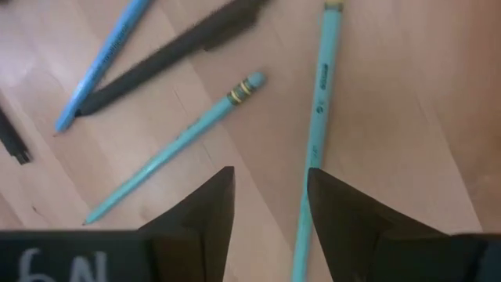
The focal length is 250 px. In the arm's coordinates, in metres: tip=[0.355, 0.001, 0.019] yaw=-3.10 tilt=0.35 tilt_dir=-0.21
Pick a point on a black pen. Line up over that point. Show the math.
Black pen: at (236, 16)
Going straight down, the gripper lands at: (286, 161)
Error right in the image ≈ -0.024 m
Error up in the image ≈ 0.070 m
Image right, in the arm's axes = (cos(yaw), sin(yaw)) = (cos(-3.10), sin(-3.10)) = (-0.999, -0.042)
Image up, in the arm's axes = (-sin(yaw), cos(yaw)) = (0.042, -0.999)
Move = error right × image right + error up × image up = -0.024 × (-0.999, -0.042) + 0.070 × (0.042, -0.999) = (0.027, -0.069) m
New position = tip + move = (0.355, 0.001) + (0.027, -0.069) = (0.382, -0.068) m
Length of the move = √(0.027² + (-0.069)²) = 0.074 m
Already lined up (within 0.02 m)? 0.074 ≥ 0.02, so no
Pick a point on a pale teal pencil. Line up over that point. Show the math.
Pale teal pencil: at (244, 89)
Going straight down, the gripper lands at: (286, 161)
Error right in the image ≈ -0.021 m
Error up in the image ≈ 0.037 m
Image right, in the arm's axes = (cos(yaw), sin(yaw)) = (cos(-3.10), sin(-3.10)) = (-0.999, -0.042)
Image up, in the arm's axes = (-sin(yaw), cos(yaw)) = (0.042, -0.999)
Move = error right × image right + error up × image up = -0.021 × (-0.999, -0.042) + 0.037 × (0.042, -0.999) = (0.023, -0.036) m
New position = tip + move = (0.355, 0.001) + (0.023, -0.036) = (0.378, -0.035) m
Length of the move = √(0.023² + (-0.036)²) = 0.043 m
Already lined up (within 0.02 m)? 0.043 ≥ 0.02, so no
